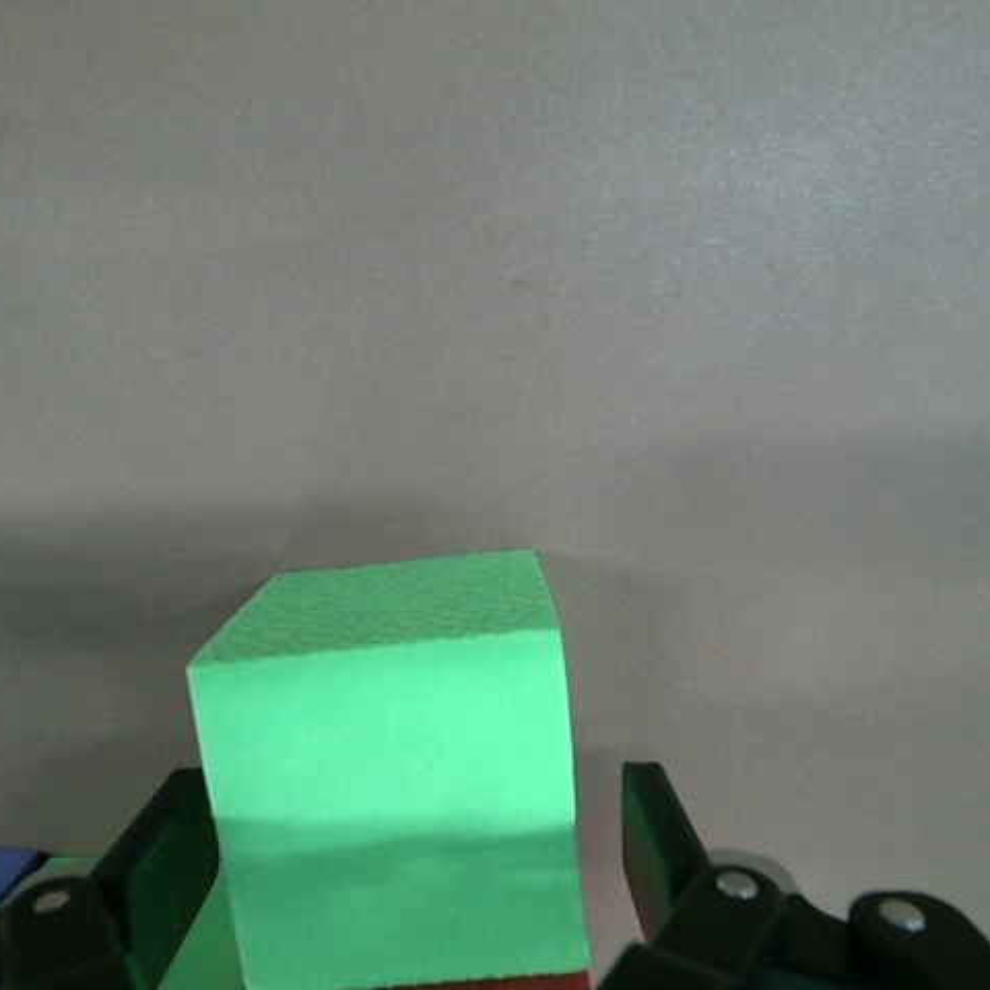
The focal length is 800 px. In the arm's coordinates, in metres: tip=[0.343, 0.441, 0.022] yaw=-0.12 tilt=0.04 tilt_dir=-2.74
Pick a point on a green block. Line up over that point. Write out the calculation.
Green block: at (380, 706)
Going straight down, the gripper lands at: (418, 788)
Gap right in the image ≈ -0.002 m
Gap up in the image ≈ 0.031 m
Image right, in the arm's axes = (cos(yaw), sin(yaw)) = (cos(-0.12), sin(-0.12)) = (0.993, -0.120)
Image up, in the arm's axes = (-sin(yaw), cos(yaw)) = (0.120, 0.993)
Move = gap right × image right + gap up × image up = -0.002 × (0.993, -0.120) + 0.031 × (0.120, 0.993) = (0.002, 0.031) m
Target = tip + move = (0.343, 0.441) + (0.002, 0.031) = (0.345, 0.472) m
Length of the move = √(0.002² + 0.031²) = 0.031 m
Lined up already (within 0.02 m)? 0.031 ≥ 0.02, so no
